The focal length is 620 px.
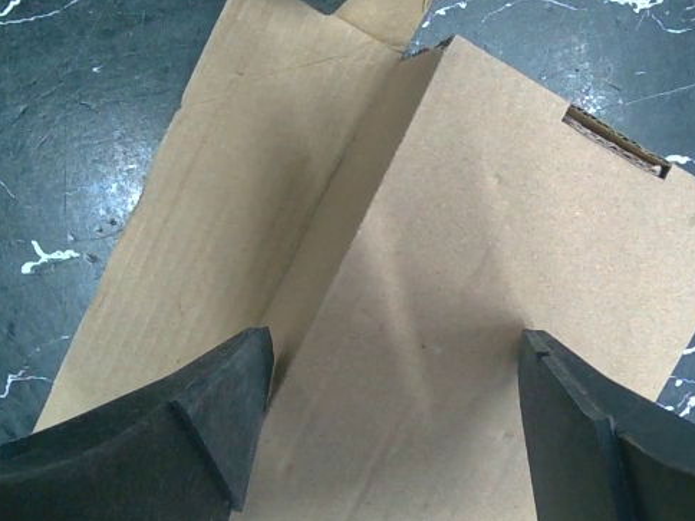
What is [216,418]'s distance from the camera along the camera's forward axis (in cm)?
11.1

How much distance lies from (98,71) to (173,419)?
11.8 cm

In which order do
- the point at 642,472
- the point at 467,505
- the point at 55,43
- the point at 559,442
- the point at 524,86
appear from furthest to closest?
the point at 55,43, the point at 467,505, the point at 524,86, the point at 559,442, the point at 642,472

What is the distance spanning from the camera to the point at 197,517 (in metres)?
0.102

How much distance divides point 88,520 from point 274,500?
0.277 ft

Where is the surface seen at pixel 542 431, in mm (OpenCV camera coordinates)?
(37, 33, 115)

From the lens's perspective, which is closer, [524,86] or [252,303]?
[524,86]

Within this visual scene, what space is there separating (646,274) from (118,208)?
0.144 metres

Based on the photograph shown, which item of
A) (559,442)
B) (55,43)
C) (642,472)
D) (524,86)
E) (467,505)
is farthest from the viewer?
(55,43)

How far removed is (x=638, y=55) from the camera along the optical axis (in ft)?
0.600

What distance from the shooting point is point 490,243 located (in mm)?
140

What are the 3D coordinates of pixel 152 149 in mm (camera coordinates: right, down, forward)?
(-54, -31, 182)

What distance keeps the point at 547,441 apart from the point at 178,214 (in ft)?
0.401

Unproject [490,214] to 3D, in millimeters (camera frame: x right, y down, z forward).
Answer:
(33, -10, 138)

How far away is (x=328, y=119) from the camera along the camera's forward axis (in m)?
0.182

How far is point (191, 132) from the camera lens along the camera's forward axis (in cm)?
18.1

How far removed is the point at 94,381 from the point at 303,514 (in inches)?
3.23

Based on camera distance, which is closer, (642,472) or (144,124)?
(642,472)

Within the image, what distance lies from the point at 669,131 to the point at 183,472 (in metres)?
0.174

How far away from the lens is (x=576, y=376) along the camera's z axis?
102mm

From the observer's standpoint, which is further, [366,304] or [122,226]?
[122,226]

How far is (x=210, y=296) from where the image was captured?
0.625 feet

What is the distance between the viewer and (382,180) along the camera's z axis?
135 mm
